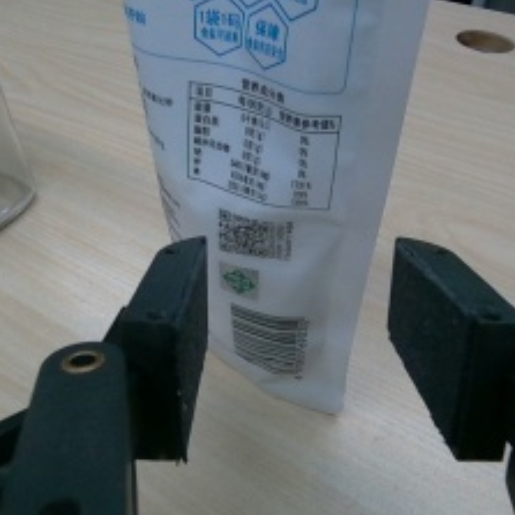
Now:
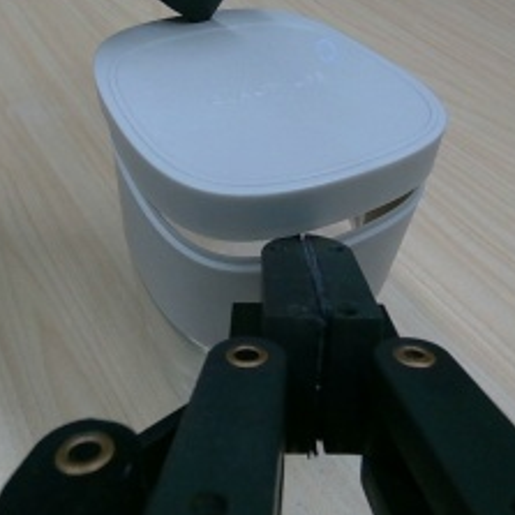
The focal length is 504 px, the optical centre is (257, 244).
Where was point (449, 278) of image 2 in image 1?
[124, 131]
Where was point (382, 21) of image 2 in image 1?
out of view
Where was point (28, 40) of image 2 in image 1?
out of view
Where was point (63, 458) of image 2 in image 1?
on the gripper
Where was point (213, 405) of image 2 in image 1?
on the gripper
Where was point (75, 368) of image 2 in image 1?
out of view
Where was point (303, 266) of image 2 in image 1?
on the gripper
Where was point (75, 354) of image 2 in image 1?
out of view
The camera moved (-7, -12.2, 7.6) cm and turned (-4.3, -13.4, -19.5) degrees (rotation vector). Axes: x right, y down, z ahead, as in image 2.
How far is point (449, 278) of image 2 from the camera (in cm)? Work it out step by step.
In image 1: (124, 131)
Lens distortion: small
With the camera's turn undone = (124, 131) rotated by (4.3, 13.4, 19.5) degrees = (292, 76)
Disparity in y = 76 - 278 = -202 px
Pixels from centre = 76 - 244 = -168 px
Depth = (focal length * move down - pixels from centre * move ahead) / disparity = (504 * (-12.2) - (-168) * 7.6) / (-202) = (-6148.8 - (-1276.8)) / (-202) = -4872 / (-202) = 24.1 cm
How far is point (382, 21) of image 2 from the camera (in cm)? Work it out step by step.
In image 1: out of view, so can't triangulate
Depth ≈ 40.6 cm
